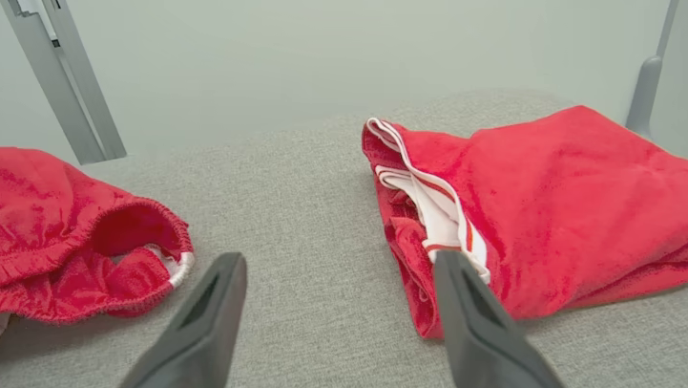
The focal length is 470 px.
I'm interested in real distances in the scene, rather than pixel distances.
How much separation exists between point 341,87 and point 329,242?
20.79 inches

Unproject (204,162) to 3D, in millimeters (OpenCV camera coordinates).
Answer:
(-127, -28, 421)

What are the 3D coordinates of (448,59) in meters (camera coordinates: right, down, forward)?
(0.168, -0.221, 0.809)

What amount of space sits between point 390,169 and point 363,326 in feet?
0.380

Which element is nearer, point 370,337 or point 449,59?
point 370,337

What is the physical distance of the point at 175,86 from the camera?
28.38 inches

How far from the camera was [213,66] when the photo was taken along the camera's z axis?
0.720 m

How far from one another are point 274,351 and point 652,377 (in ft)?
0.582

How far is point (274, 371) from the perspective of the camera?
223 millimetres

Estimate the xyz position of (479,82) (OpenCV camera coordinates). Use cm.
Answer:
(22.9, -19.0, 84.1)

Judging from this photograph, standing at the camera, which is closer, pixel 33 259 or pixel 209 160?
pixel 33 259

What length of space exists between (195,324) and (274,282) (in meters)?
0.192

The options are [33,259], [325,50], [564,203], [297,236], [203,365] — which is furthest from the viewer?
[325,50]

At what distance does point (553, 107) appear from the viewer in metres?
0.476

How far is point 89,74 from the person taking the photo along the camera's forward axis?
0.683m

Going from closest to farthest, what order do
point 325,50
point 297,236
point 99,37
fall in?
point 297,236 < point 99,37 < point 325,50

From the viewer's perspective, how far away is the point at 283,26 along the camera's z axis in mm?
717

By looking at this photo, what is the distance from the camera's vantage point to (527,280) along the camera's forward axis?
0.226 metres

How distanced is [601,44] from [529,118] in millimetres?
535

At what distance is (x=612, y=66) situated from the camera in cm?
89.2

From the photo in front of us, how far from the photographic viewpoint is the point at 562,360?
22.3 cm

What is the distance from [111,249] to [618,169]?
1.045ft

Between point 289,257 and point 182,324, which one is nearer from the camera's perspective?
point 182,324
